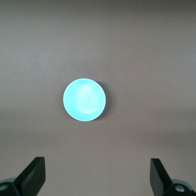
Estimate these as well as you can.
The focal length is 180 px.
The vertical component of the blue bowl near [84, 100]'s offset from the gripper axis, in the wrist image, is 0.5cm up.
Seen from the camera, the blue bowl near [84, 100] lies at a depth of 54.0cm.
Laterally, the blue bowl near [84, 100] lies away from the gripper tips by 6.5cm to the left.
